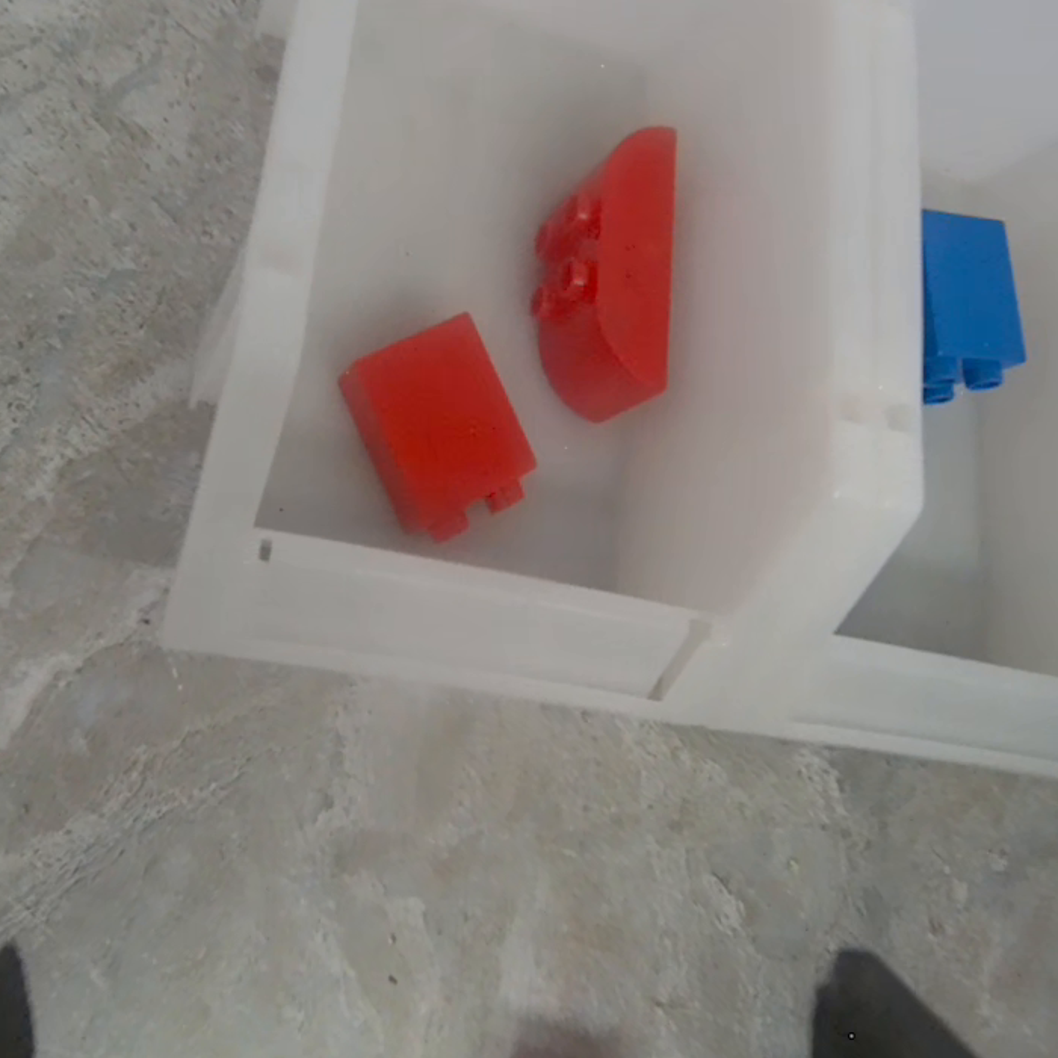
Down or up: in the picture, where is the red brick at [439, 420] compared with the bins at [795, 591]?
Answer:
Up.
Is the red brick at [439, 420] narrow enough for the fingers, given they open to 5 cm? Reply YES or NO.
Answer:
YES.
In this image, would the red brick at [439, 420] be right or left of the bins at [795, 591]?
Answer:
Left.
